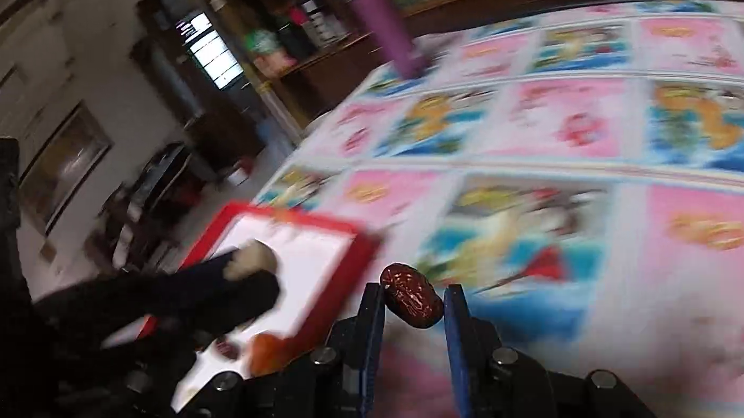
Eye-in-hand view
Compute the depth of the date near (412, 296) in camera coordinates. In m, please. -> 0.117 m.
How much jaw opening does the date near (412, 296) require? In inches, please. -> 0.7 in.
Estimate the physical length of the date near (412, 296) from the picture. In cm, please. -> 2.9 cm.
